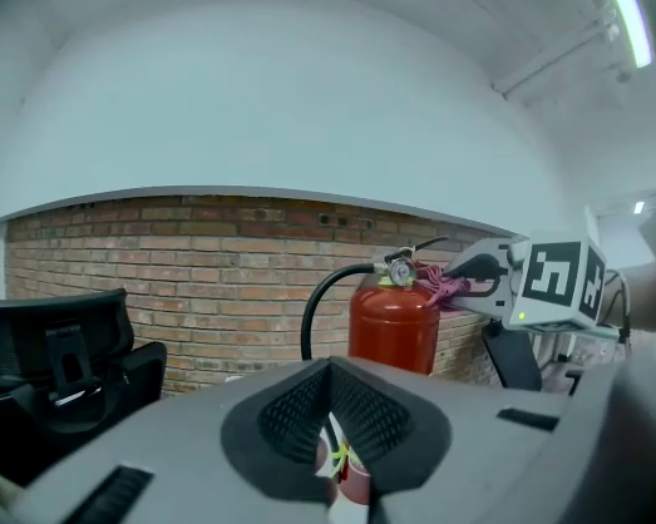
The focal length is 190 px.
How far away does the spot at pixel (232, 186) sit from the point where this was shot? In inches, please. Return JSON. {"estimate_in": 21.0}
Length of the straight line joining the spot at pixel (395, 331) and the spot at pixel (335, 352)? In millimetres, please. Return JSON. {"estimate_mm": 607}
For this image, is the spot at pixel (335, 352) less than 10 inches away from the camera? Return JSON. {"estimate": false}
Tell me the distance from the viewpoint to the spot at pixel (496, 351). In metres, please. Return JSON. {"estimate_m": 0.739}
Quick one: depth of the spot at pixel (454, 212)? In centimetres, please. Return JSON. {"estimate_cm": 74.0}
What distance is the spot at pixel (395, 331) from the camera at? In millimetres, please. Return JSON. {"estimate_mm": 208}
